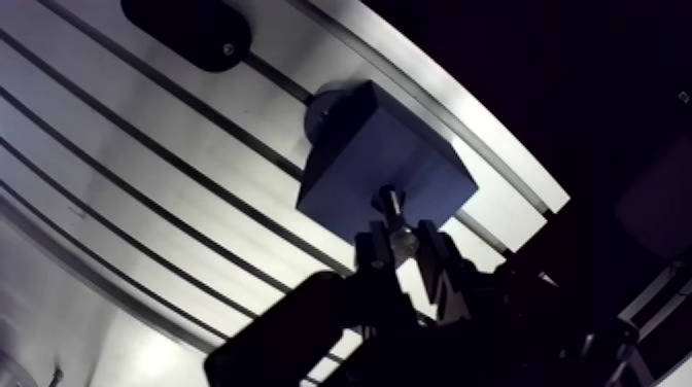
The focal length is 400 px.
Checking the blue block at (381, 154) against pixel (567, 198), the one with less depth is the blue block at (381, 154).
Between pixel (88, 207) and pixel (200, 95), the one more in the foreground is pixel (200, 95).
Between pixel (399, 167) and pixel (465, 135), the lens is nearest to pixel (399, 167).
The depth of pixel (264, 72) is 0.258 m.
